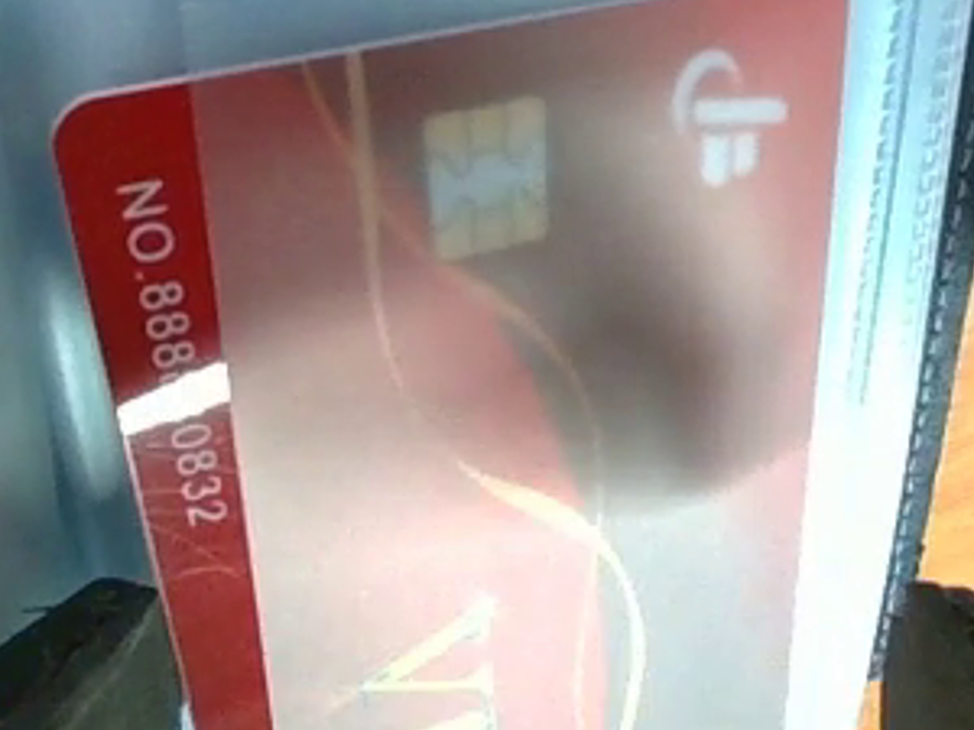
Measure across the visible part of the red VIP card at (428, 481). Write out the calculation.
Actual size ≈ 5.3 cm
Edges: (150, 537), (812, 405)
Size in pixels = √((812 − 150)² + (537 − 405)²) = 675 px
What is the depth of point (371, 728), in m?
0.10
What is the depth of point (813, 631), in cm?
11.8
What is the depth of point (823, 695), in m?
0.12
